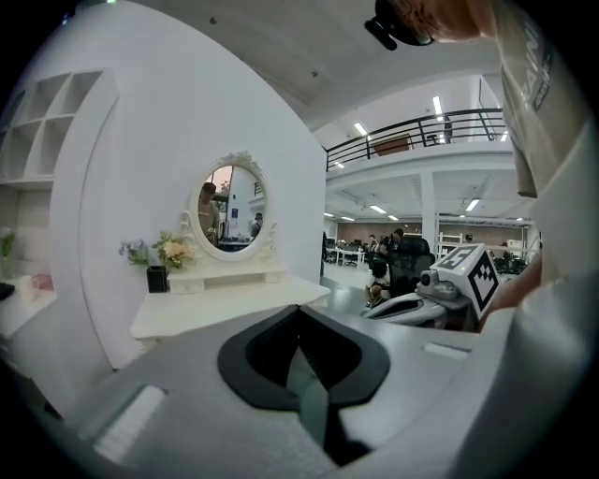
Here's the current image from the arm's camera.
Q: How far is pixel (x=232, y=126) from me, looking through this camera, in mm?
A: I'd say 801 millimetres.
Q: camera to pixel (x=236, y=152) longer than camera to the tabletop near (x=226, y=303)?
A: yes
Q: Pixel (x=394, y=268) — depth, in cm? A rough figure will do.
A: I'd estimate 141 centimetres.
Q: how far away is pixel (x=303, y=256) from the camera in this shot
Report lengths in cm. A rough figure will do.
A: About 133 centimetres from the camera.
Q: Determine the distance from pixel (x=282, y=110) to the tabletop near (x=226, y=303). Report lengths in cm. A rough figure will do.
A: About 159 centimetres, straight-line.
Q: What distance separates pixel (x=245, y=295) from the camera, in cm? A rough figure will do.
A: It's 72 centimetres away.
